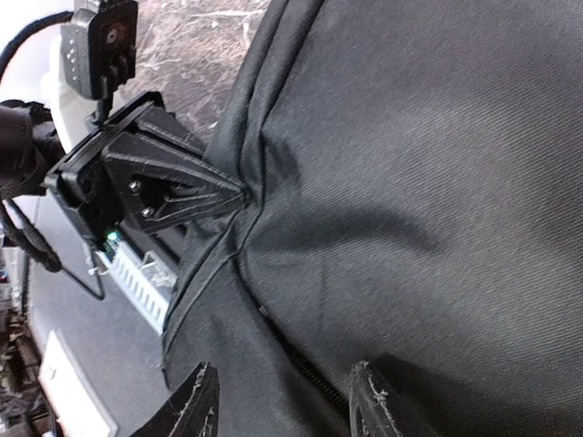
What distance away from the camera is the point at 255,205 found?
0.15m

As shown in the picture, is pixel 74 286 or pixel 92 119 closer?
pixel 92 119

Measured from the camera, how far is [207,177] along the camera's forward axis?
0.498ft

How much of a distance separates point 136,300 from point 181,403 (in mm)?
278

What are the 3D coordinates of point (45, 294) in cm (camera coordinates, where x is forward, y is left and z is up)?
(48.0, 47.1, -14.9)

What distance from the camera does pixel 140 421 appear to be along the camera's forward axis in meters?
0.32

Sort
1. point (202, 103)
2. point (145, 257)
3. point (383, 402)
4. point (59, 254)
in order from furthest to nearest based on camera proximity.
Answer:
point (59, 254) > point (145, 257) > point (202, 103) > point (383, 402)

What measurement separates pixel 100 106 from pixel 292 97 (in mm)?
110

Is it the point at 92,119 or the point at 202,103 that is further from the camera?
the point at 202,103

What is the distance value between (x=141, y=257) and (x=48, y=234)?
0.32m

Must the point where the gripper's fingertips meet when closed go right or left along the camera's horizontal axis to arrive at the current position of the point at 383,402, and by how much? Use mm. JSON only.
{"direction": "right", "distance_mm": 25}

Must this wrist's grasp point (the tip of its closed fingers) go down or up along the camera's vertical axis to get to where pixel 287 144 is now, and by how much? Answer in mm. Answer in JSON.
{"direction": "up", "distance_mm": 83}

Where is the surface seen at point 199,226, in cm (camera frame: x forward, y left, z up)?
(18.2, 5.0, -0.4)

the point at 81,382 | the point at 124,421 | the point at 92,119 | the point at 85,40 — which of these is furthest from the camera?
the point at 81,382

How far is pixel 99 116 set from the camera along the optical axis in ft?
0.51

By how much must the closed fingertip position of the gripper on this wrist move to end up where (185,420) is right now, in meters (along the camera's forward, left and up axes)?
(-0.031, 0.024, 0.003)

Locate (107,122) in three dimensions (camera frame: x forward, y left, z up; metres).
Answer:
(0.162, 0.107, 0.059)

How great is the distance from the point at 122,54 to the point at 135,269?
0.782 ft

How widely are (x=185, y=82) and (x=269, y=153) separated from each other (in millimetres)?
201

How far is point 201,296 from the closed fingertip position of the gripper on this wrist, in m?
0.08

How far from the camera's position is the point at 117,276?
1.073 ft

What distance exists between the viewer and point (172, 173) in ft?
0.50

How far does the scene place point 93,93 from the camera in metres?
0.12

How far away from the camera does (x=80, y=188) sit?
0.14 metres

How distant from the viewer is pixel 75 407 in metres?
0.38

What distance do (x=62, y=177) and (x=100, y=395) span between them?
0.41 m
